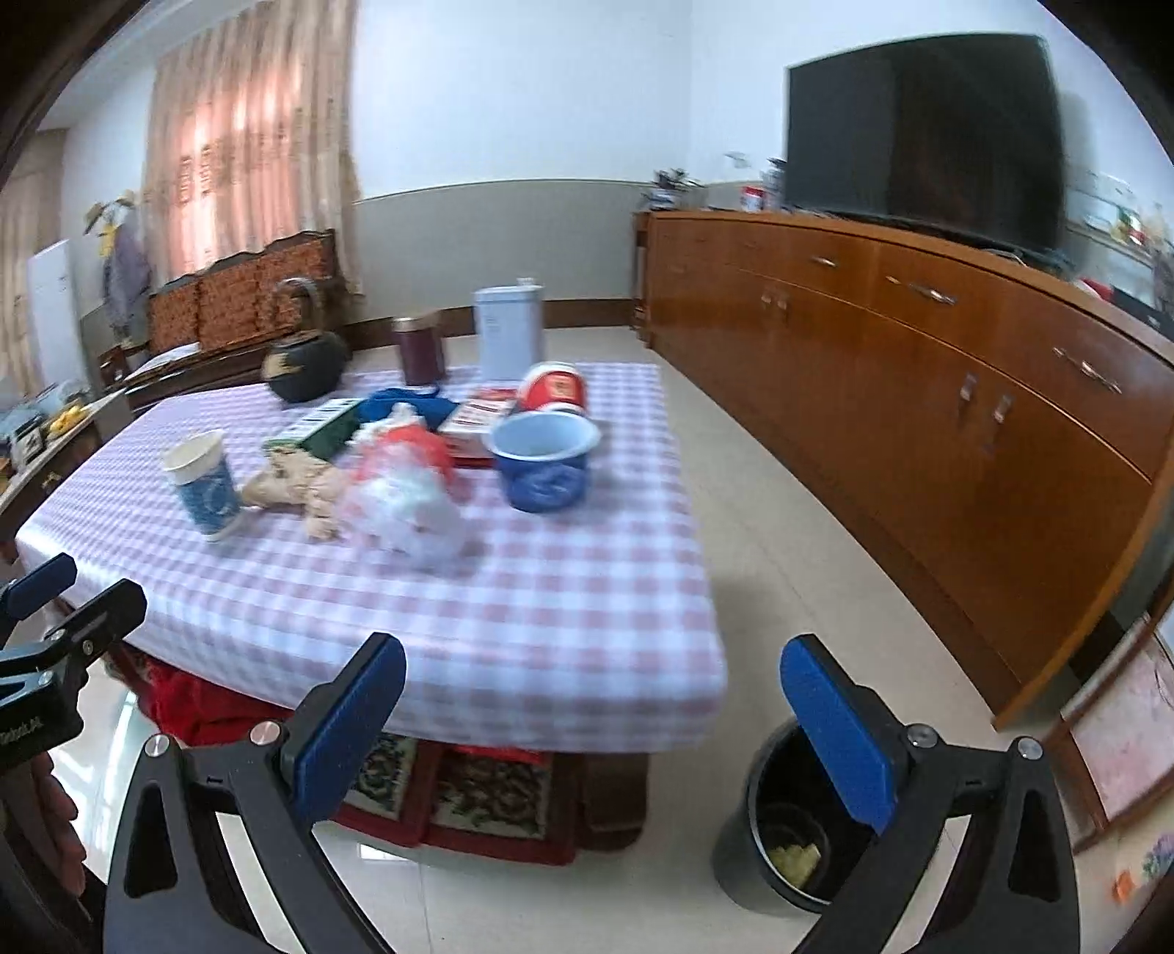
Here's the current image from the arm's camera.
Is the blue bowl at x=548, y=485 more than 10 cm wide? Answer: No
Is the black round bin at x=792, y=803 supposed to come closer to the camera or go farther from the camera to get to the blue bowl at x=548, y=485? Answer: Closer
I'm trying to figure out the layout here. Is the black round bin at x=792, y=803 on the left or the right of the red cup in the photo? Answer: Right
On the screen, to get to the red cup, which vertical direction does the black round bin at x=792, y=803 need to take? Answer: Up
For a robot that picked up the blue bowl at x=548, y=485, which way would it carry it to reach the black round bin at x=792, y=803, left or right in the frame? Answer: Right
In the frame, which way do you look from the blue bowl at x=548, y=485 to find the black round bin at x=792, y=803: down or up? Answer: Down
